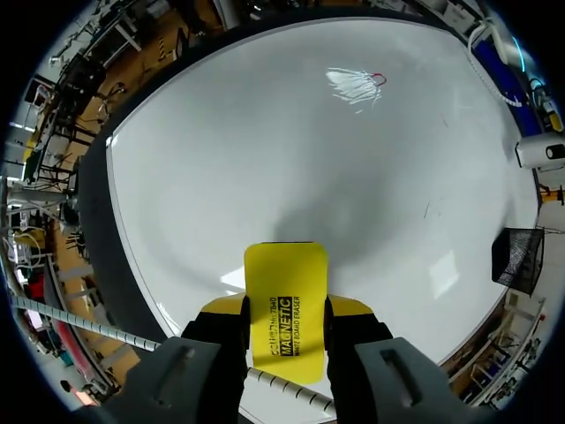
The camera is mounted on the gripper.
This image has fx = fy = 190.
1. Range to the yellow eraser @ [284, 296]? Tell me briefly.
Looking through the camera, the yellow eraser @ [284, 296] is about 0.094 meters away.
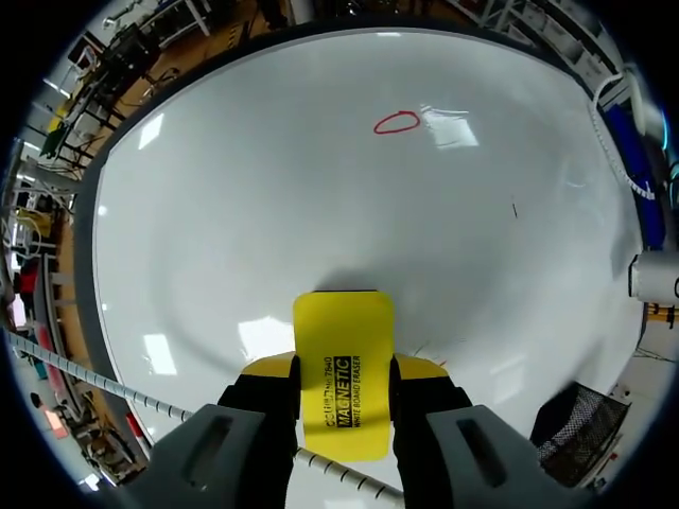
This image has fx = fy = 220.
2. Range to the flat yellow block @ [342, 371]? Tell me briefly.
Looking through the camera, the flat yellow block @ [342, 371] is about 0.092 meters away.
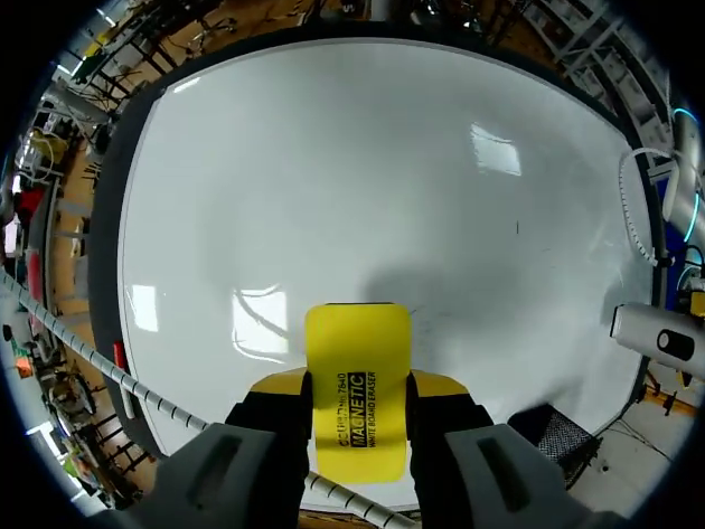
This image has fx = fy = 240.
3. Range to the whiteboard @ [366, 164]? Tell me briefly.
Looking through the camera, the whiteboard @ [366, 164] is about 0.180 meters away.
